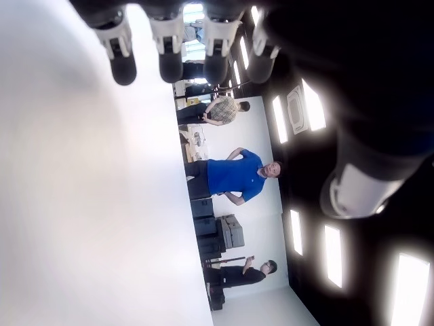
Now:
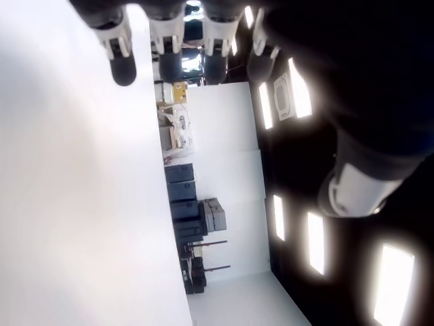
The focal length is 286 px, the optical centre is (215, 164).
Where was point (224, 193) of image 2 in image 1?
[242, 209]
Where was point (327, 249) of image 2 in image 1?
[344, 261]
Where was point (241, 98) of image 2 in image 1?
[255, 112]
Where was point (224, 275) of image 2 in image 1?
[243, 291]
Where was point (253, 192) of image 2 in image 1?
[270, 208]
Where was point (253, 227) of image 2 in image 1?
[271, 242]
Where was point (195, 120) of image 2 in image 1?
[210, 137]
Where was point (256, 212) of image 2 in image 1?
[274, 228]
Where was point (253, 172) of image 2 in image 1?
[269, 188]
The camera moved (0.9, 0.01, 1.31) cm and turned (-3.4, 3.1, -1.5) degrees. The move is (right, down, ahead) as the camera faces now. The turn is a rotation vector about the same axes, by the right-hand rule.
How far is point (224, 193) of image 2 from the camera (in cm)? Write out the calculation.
In image 1: (242, 209)
Lens distortion: small
Corrected for the turn = (242, 209) rotated by (3.4, -3.1, 1.5) degrees = (225, 192)
Parallax in x = 225 - 224 = 1 px, too small to triangulate
Depth by eye: about 425.0 cm
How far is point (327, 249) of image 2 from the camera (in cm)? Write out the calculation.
In image 1: (344, 261)
Lens distortion: too large to triangulate
Depth by eye: about 301.5 cm
